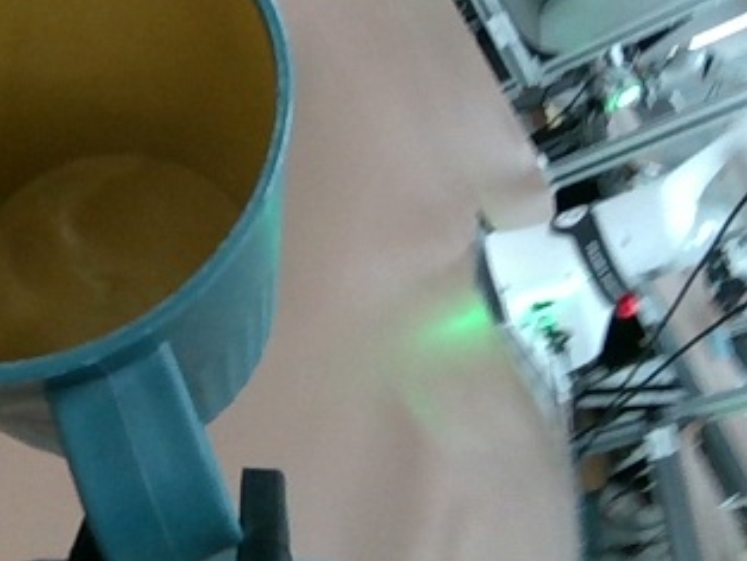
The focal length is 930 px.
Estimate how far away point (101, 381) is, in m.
0.107
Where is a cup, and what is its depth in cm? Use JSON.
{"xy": [3, 134], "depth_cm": 16.9}
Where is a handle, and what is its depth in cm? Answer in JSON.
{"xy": [160, 514], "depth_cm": 10.9}
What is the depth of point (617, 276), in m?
1.103
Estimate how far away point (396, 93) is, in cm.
118.6
